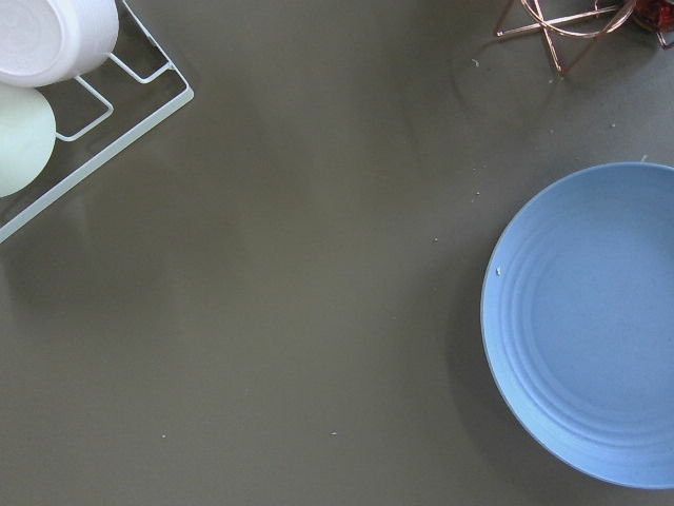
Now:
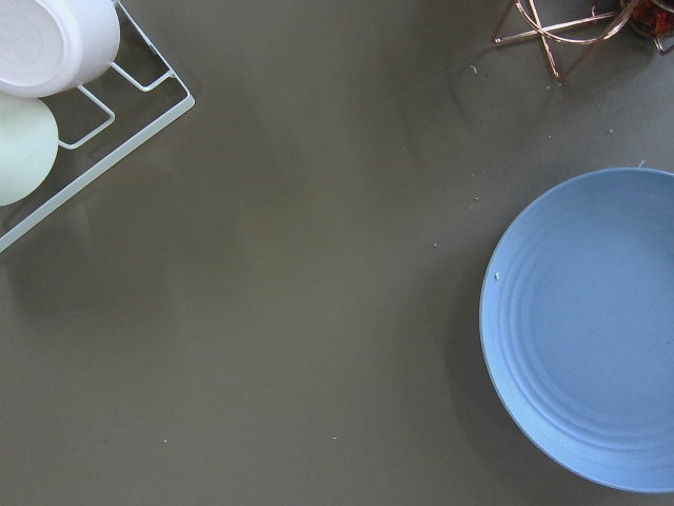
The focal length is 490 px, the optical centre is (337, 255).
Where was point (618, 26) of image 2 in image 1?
[622, 20]
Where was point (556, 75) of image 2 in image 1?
[558, 69]
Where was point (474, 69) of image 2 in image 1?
[476, 62]
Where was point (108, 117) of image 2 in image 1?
[107, 109]
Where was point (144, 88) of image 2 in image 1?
[143, 79]
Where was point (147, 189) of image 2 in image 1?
[146, 182]
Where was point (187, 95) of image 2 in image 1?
[187, 87]
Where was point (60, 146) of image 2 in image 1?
[58, 138]
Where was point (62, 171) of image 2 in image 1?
[60, 162]
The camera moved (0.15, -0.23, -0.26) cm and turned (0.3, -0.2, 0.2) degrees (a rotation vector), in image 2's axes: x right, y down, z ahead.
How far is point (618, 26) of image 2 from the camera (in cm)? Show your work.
In image 1: (622, 20)
Lens distortion: small
Without the rotation = (622, 20) rotated by (-0.3, 0.2, -0.2) degrees = (623, 22)
Parallax in x = 623 - 618 = 5 px, too small to triangulate
Depth by eye ~ 33.2 cm
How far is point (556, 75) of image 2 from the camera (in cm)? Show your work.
In image 1: (558, 69)
Lens distortion: small
Without the rotation = (558, 69) rotated by (-0.3, 0.2, -0.2) degrees = (559, 71)
Parallax in y = 71 - 75 = -4 px, too small to triangulate
Depth by eye ~ 39.0 cm
